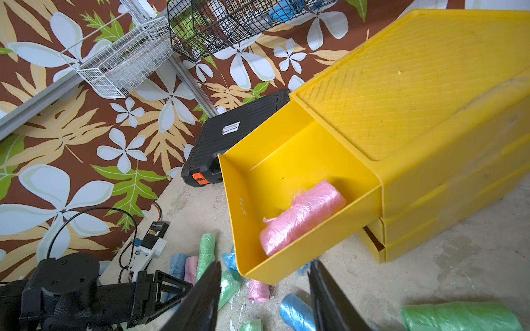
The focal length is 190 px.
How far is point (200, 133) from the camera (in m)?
0.70
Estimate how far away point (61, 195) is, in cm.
55.0
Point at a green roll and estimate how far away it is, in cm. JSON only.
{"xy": [453, 316], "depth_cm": 21.0}
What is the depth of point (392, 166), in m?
0.14
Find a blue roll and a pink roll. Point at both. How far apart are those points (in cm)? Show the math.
Blue roll: at (295, 311), depth ≈ 27.8 cm
Pink roll: at (315, 205), depth ≈ 20.1 cm
Offset in the image plane ≈ 16.4 cm
Depth offset = 27.8 - 20.1 = 7.7 cm
Distance = sqrt(offset in the image plane^2 + depth offset^2) = sqrt(16.4^2 + 7.7^2) = 18.1 cm
